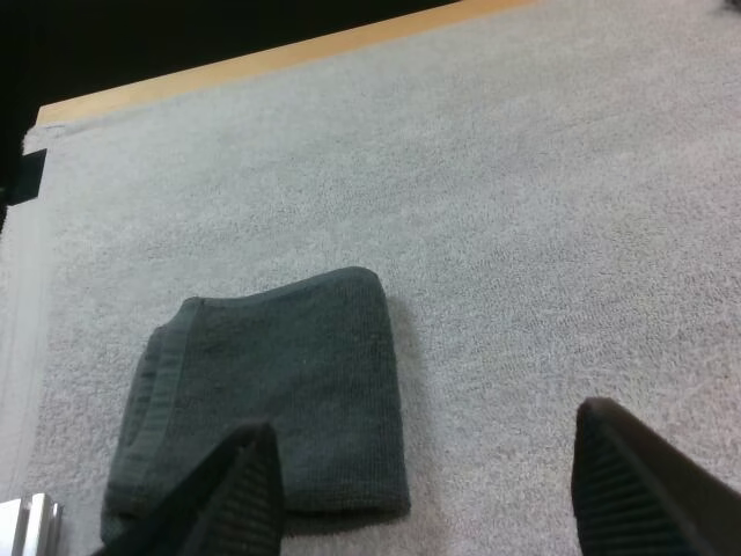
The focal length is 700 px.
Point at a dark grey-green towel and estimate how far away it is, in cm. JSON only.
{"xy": [296, 356], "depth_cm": 31.4}
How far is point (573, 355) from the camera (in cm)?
31.0
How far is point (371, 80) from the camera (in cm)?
51.4
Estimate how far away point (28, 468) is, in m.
0.322
